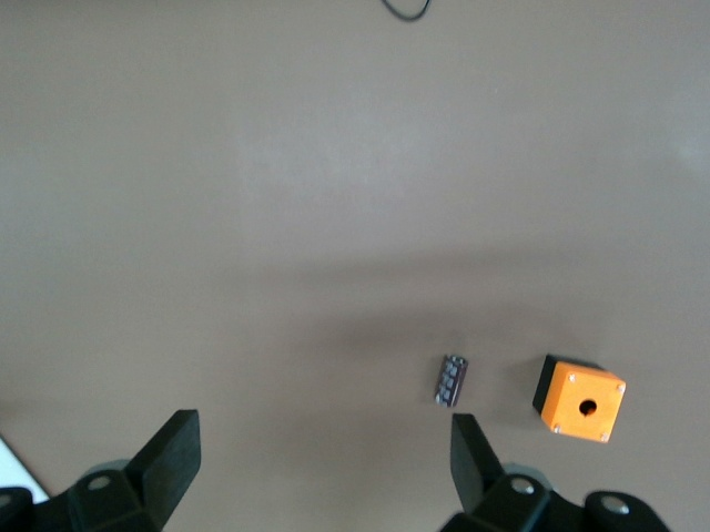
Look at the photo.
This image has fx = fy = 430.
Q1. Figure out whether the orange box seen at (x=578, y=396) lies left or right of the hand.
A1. It's right for the orange box.

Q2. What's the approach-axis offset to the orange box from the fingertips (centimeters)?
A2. I'd say 32 cm.

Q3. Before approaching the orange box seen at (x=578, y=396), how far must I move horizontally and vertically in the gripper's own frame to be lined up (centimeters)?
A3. It's 27 cm right and 13 cm down in the gripper's frame.

